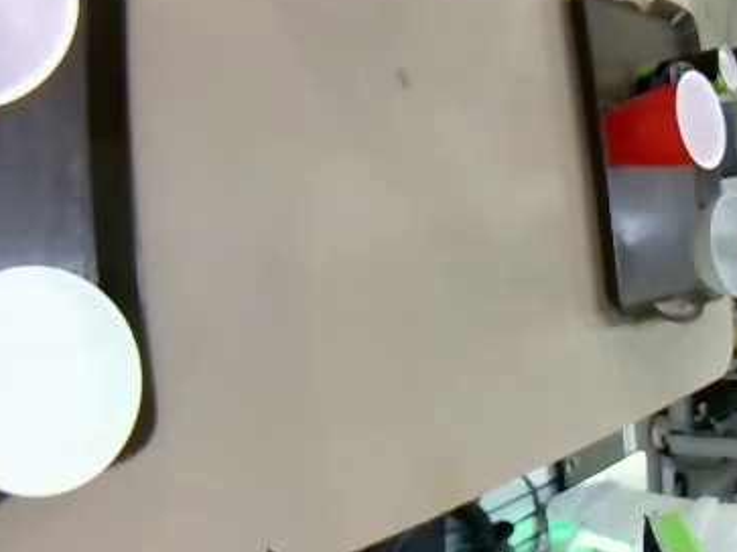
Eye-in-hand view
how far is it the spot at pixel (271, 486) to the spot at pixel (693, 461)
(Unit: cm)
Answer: 308.5
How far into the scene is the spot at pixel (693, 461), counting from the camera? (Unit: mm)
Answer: 3090
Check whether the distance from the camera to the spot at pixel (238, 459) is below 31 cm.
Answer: nope
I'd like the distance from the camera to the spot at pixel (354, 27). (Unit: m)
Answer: 0.591
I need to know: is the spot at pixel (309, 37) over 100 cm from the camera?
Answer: nope
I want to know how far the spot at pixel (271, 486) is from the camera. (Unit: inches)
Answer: 20.6
